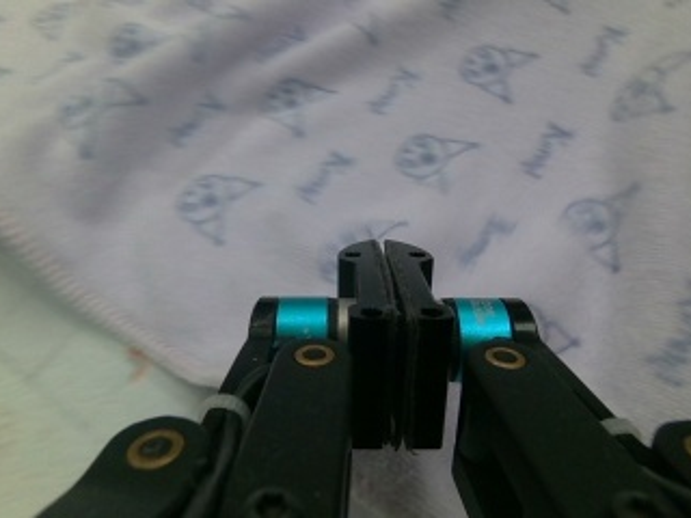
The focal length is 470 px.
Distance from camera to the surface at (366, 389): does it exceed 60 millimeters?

yep

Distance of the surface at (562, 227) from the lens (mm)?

134 millimeters

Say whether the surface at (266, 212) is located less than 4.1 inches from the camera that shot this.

nope

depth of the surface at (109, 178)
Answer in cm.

16.7 centimeters

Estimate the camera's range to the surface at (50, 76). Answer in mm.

204 millimeters

